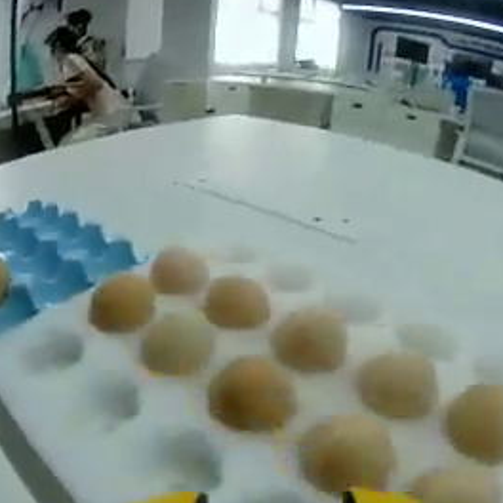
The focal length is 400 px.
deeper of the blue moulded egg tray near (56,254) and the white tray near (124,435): blue moulded egg tray
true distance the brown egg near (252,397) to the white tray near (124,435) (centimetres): 6
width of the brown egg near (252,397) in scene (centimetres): 4
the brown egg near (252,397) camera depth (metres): 0.17
